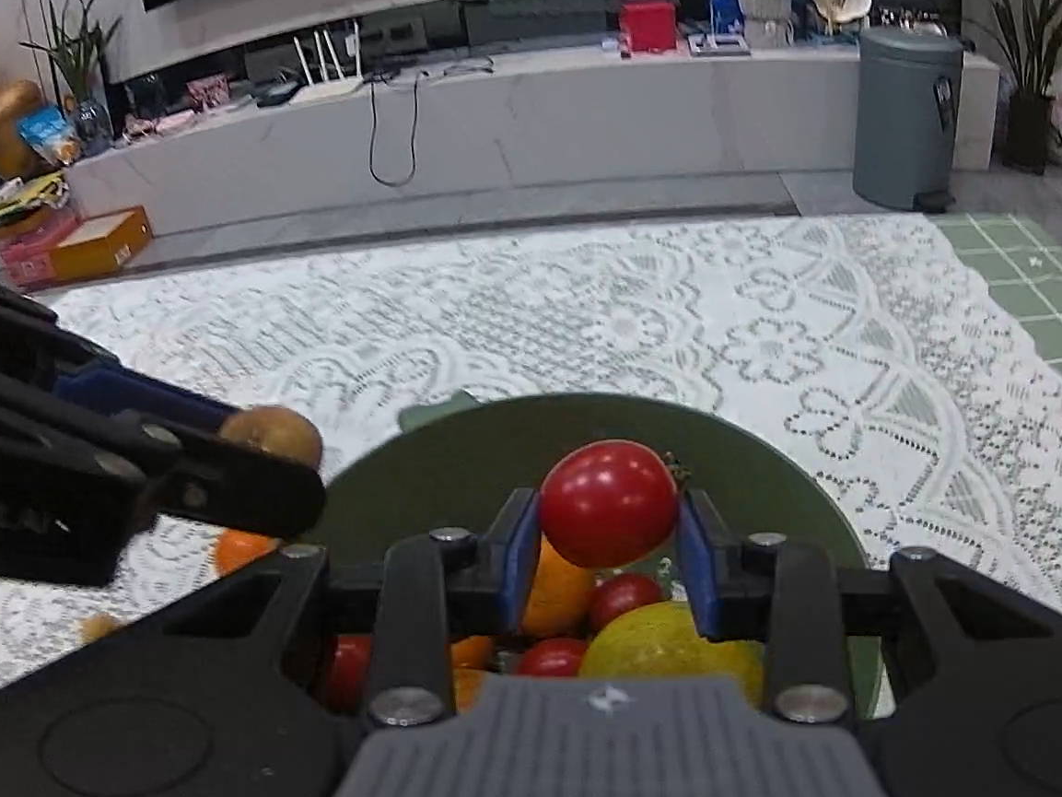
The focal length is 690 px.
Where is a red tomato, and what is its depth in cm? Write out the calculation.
Pixel: (608, 502)
Opposite edges: (580, 448), (635, 560)
Span in pixels = √((635 − 580)² + (560 − 448)²) = 125 px
Physical span ≈ 2.7 cm
Distance from the camera = focal length × physical span ÷ span in pixels = 690 × 2.7 ÷ 125 = 14.9 cm
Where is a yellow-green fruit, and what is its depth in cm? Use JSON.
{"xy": [654, 639], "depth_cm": 19.7}
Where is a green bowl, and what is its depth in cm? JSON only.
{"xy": [460, 456], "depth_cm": 26.4}
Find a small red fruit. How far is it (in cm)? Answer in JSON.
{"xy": [612, 593], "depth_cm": 25.6}
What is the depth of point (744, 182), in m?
1.672
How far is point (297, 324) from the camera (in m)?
0.489
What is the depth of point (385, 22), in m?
1.722
